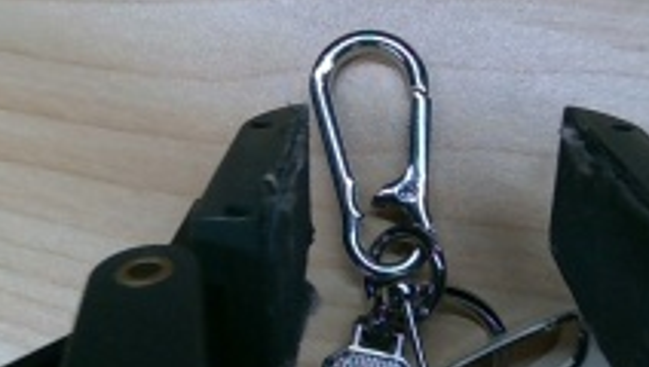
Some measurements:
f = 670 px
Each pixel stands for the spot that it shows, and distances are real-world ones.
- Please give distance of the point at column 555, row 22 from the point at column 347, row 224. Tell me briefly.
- They're about 55 millimeters apart.
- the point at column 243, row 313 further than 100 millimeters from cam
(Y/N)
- N
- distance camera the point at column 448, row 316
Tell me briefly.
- It's 117 millimeters away.
